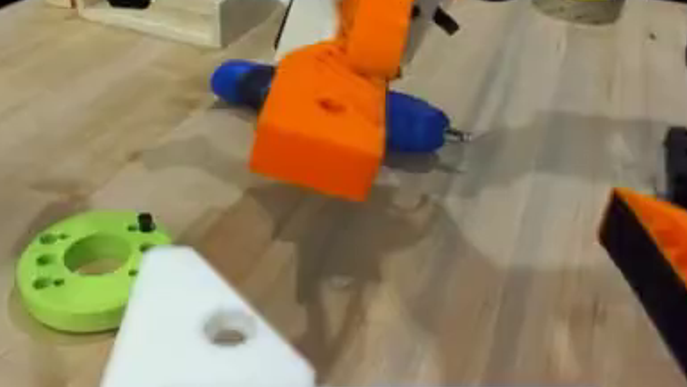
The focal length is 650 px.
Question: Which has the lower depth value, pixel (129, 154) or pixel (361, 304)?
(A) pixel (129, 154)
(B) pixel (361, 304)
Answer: B

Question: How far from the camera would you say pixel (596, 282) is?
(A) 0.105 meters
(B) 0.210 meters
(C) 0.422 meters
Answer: C

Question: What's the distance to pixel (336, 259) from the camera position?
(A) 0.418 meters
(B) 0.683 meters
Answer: A

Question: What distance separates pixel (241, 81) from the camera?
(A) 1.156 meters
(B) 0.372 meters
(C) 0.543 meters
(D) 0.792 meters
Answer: C

